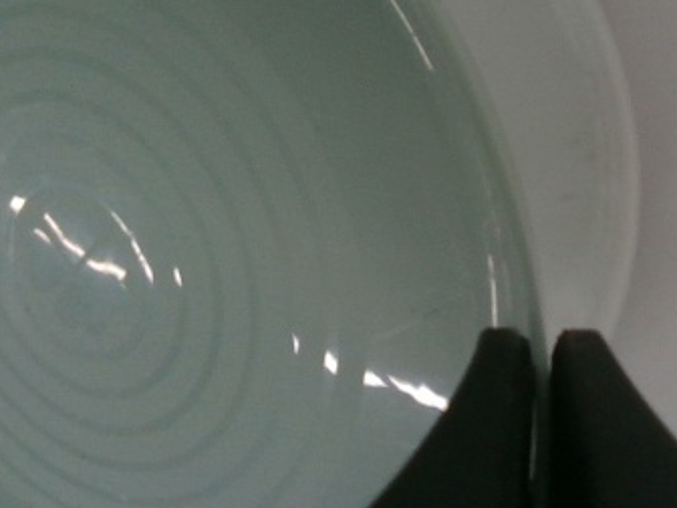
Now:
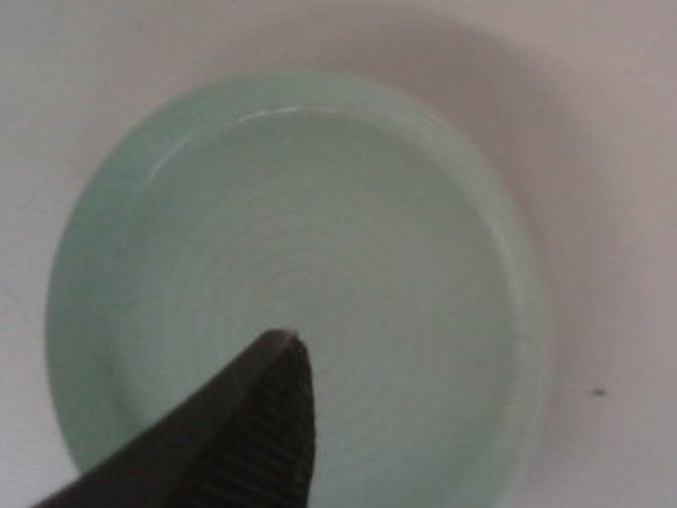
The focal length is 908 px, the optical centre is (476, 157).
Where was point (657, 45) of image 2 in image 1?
out of view
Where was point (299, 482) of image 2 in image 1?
on the gripper
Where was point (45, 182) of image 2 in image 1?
out of view
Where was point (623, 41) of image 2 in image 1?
out of view
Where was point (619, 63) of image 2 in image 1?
out of view
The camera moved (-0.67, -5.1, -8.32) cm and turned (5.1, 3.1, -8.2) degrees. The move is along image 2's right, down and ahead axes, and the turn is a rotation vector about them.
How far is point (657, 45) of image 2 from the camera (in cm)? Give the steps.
Same point in image 1: out of view, so can't triangulate
Depth ≈ 30.3 cm
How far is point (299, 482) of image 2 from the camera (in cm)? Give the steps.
Same point in image 1: it moves with the camera, so can't triangulate
Depth ≈ 11.1 cm
